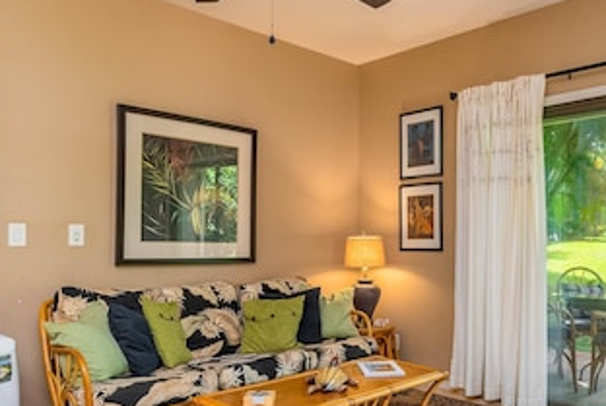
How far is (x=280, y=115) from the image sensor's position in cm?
460

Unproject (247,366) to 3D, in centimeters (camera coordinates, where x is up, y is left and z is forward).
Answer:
(-97, 31, 325)

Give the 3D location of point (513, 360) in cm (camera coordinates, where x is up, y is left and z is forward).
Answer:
(-109, -146, 352)

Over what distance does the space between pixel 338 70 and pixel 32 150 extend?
2.58 metres

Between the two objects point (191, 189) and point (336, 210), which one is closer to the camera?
point (191, 189)

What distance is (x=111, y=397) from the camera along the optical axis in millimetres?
2789

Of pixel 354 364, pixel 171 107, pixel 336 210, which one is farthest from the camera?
pixel 336 210

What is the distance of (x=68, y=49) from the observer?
365cm

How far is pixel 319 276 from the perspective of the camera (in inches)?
186

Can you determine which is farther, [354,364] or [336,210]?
[336,210]

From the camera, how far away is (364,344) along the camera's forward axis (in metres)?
3.82

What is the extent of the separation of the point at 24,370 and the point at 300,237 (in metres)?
2.13

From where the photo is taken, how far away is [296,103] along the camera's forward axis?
4.70 metres

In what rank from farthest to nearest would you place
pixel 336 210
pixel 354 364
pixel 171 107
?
1. pixel 336 210
2. pixel 171 107
3. pixel 354 364

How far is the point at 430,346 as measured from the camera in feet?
14.1

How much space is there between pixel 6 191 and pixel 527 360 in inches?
130

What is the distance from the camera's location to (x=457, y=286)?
3.93 metres

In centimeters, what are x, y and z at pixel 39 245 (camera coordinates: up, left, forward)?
(-27, 149, 347)

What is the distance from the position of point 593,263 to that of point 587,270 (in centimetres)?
7

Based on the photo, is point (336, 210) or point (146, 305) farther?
point (336, 210)

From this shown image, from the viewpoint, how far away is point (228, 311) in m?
3.85

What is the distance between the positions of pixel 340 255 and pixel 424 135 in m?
1.29

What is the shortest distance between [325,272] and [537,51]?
7.98ft
